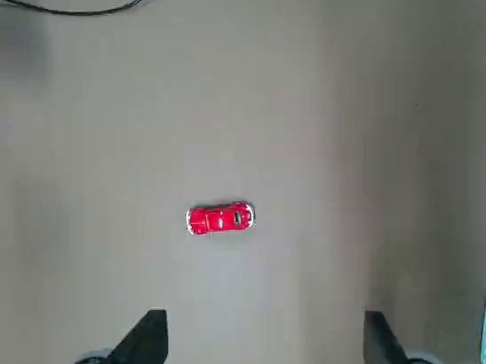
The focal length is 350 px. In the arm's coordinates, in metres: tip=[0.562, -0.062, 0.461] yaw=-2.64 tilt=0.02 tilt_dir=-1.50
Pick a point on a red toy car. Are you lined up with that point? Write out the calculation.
Red toy car: pixel (235, 216)
Going straight down, the gripper lands at: (283, 205)
Gap right in the picture ≈ -0.081 m
Gap up in the picture ≈ -0.014 m
Picture right, in the arm's axes = (cos(yaw), sin(yaw)) = (cos(-2.64), sin(-2.64)) = (-0.877, -0.481)
Picture up, in the arm's axes = (-sin(yaw), cos(yaw)) = (0.481, -0.877)
Move = gap right · picture right + gap up · picture up = -0.081 · (-0.877, -0.481) + (-0.014) · (0.481, -0.877) = (0.064, 0.051) m
Target = tip + move = (0.562, -0.062) + (0.064, 0.051) = (0.626, -0.011) m
Length of the move = √(0.064² + 0.051²) = 0.082 m
Lined up (within 0.02 m)? 0.082 ≥ 0.02, so no
